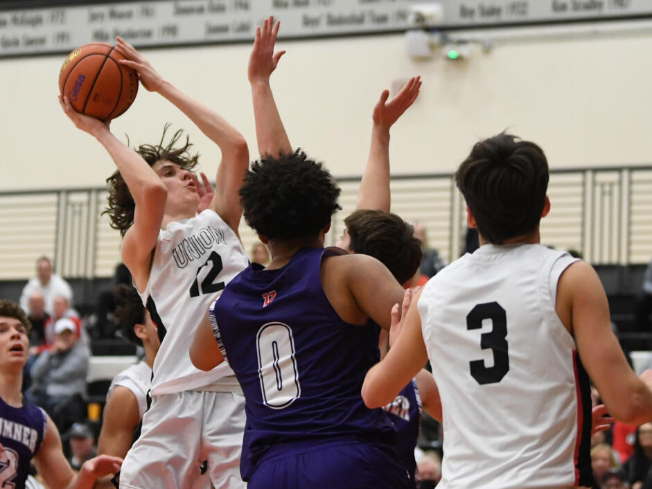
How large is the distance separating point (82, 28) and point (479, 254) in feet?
73.7

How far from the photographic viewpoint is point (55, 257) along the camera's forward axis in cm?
2682

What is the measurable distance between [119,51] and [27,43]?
2010 cm

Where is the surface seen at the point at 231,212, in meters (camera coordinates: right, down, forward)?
(-0.38, -0.13, 7.67)

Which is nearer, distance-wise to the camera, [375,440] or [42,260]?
[375,440]

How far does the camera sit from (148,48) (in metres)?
26.8

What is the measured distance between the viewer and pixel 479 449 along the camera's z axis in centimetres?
475

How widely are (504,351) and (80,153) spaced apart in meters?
22.9

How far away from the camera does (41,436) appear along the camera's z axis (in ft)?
30.9

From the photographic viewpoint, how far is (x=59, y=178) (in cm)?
2750

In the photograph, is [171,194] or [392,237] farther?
[171,194]

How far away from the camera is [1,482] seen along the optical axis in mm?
9028

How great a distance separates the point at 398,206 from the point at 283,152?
1935 cm

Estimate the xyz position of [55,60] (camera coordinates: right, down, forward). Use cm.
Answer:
(-397, -270, 2788)

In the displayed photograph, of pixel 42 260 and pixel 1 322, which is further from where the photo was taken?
pixel 42 260

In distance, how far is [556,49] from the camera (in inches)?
949

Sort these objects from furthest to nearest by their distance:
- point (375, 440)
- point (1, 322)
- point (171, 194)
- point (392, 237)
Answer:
point (1, 322)
point (171, 194)
point (392, 237)
point (375, 440)

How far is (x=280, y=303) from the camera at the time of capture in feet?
18.4

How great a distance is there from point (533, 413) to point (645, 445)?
11433mm

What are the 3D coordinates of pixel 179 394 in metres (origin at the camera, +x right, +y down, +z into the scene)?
(-0.57, 0.58, 7.35)

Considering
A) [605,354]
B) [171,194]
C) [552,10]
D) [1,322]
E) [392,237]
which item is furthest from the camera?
[552,10]

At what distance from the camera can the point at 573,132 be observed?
23.8 meters

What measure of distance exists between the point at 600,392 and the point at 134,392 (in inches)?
183
